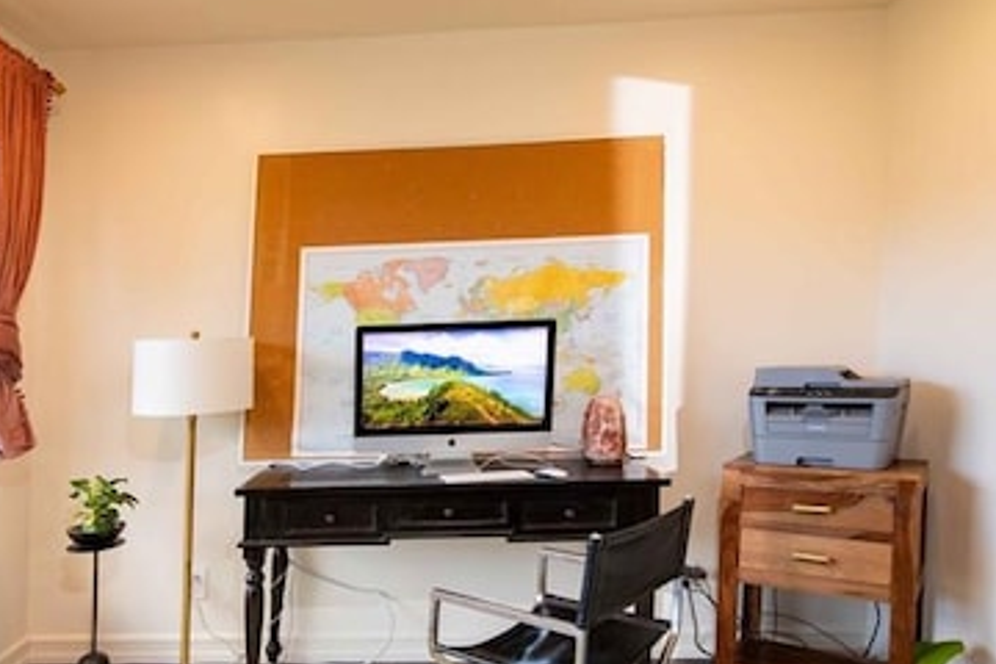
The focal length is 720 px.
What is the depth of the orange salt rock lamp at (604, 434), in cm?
266.0
